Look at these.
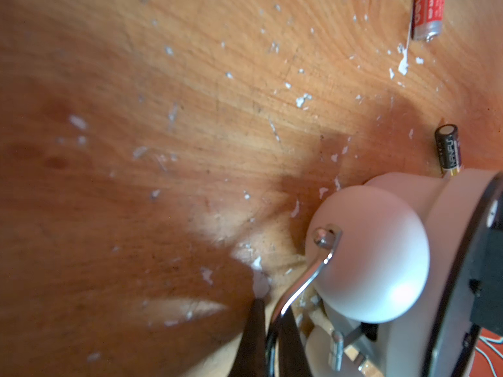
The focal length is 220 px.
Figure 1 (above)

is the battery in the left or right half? Right
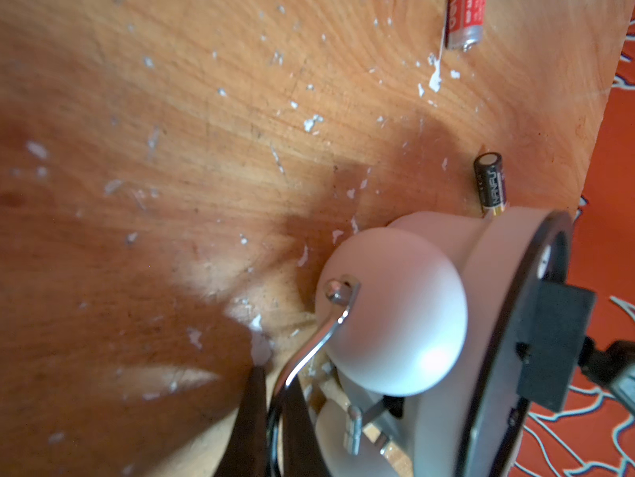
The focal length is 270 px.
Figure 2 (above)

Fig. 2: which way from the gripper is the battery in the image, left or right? Right
